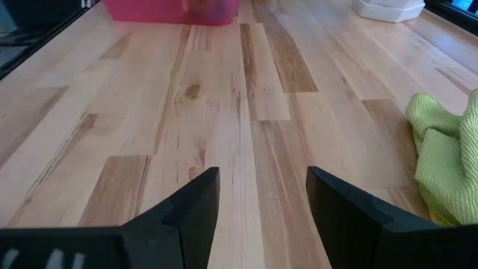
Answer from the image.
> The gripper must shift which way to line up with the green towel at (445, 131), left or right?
right
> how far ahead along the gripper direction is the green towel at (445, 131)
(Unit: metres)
0.101
